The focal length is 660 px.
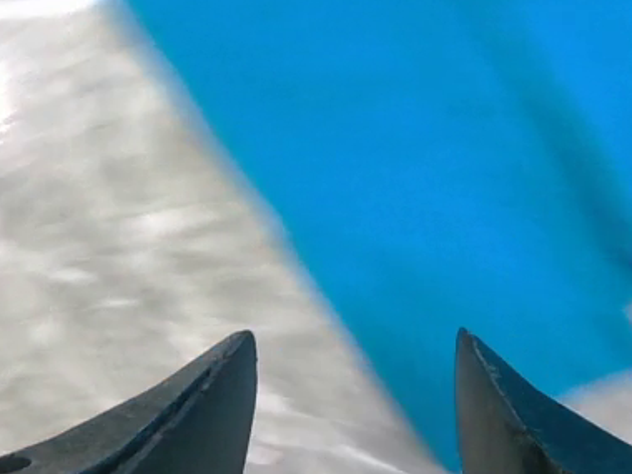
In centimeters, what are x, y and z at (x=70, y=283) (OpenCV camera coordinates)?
(-7.8, 1.5, 21.6)

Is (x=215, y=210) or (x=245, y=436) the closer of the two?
(x=245, y=436)

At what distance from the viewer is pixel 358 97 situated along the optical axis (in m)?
0.211

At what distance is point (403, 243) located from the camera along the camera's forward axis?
21.9 centimetres

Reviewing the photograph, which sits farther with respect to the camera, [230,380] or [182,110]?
[182,110]

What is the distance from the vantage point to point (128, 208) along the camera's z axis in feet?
0.700

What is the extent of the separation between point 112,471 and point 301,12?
163 mm

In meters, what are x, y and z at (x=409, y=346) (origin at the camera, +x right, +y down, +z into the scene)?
(0.033, 0.038, 0.226)

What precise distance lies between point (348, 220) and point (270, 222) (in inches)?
1.00

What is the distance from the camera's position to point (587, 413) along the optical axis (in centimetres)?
23.4

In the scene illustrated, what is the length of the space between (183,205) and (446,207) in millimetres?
86

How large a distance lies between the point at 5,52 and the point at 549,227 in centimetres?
18.1

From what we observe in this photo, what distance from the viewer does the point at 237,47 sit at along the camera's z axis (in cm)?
20.7

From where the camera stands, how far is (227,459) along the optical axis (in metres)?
0.122

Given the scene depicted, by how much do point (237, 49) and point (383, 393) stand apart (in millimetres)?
124

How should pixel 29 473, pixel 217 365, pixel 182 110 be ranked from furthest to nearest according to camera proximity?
1. pixel 182 110
2. pixel 217 365
3. pixel 29 473

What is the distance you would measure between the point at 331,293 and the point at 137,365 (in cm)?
6.9

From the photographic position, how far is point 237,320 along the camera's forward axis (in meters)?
0.221

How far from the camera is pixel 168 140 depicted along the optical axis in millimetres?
211

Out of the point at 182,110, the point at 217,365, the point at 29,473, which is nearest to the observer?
the point at 29,473

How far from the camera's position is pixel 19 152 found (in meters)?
0.209

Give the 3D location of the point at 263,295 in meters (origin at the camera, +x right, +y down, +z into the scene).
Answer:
(-0.017, 0.020, 0.220)

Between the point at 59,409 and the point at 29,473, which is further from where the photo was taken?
the point at 59,409
